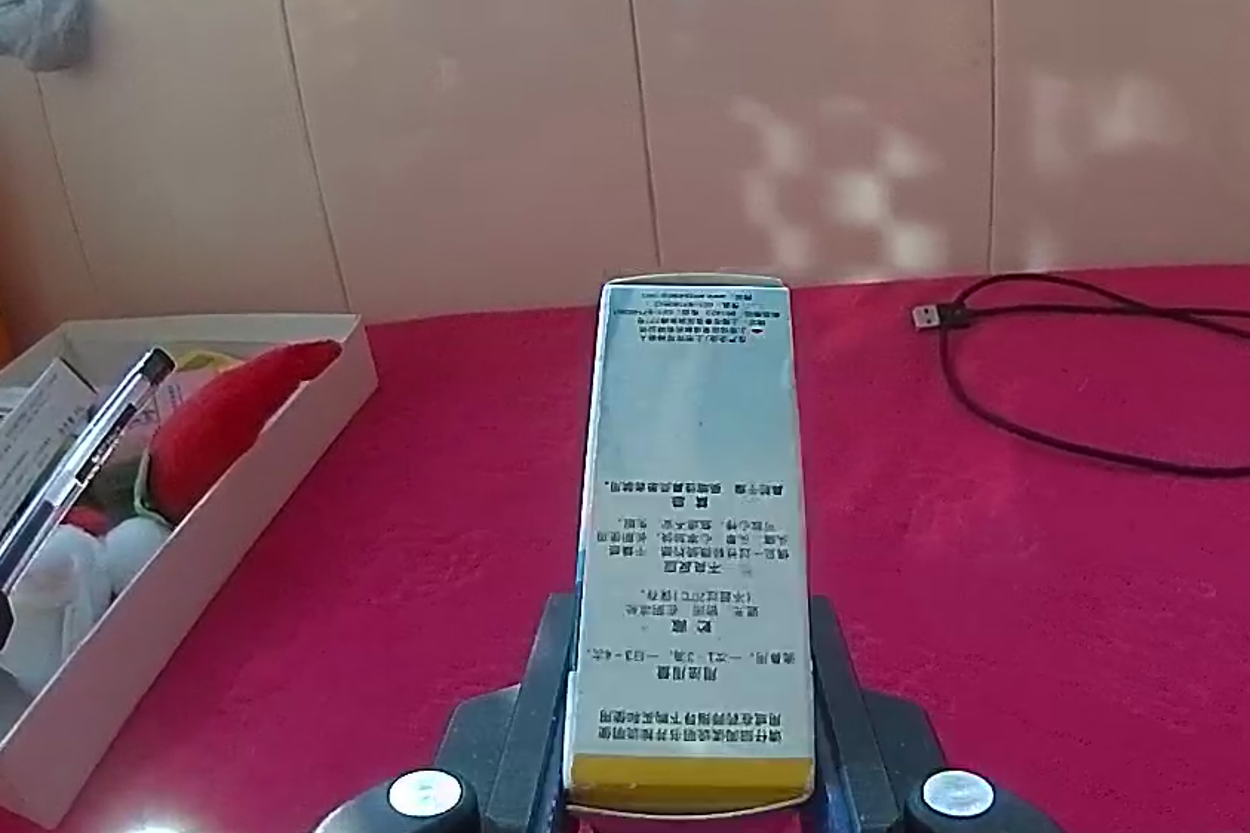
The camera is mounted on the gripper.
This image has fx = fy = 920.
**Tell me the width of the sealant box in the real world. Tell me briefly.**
Side to side, the width of the sealant box is about 24 millimeters.

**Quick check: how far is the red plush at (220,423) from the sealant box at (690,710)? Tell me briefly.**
Going straight from the red plush at (220,423) to the sealant box at (690,710) covers 318 millimeters.

